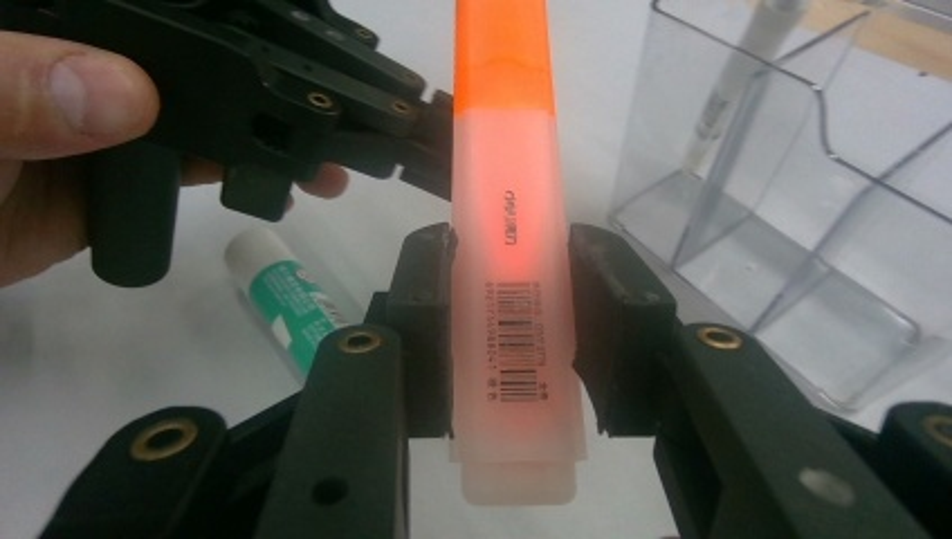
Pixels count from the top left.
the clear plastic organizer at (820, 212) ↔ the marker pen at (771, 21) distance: 5.6 cm
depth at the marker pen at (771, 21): 13.1 cm
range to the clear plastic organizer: 14.3 cm
